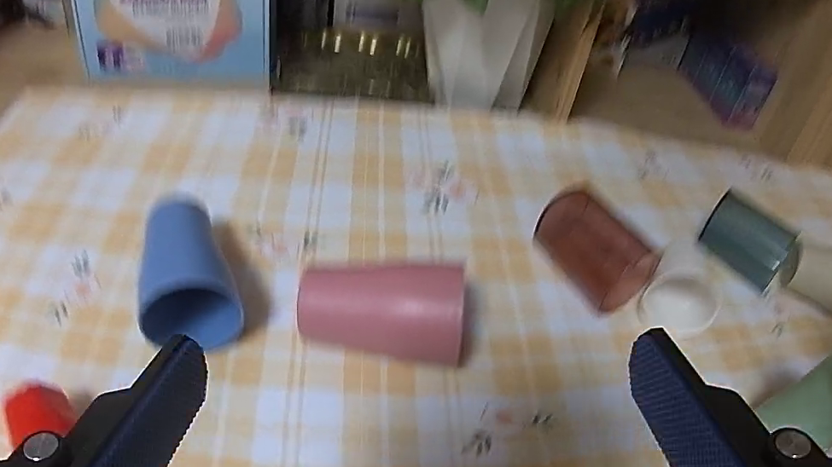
Which side of the pink cup at pixel (406,312), right or left in the image, would need padding to protect it from a sideways knock against the blue cup at pixel (183,250)?
Answer:
left
If this image were mirrored top-to-bottom, would the blue cup at pixel (183,250) then be to the right or left of the pink cup at pixel (406,312)?
Answer:
left
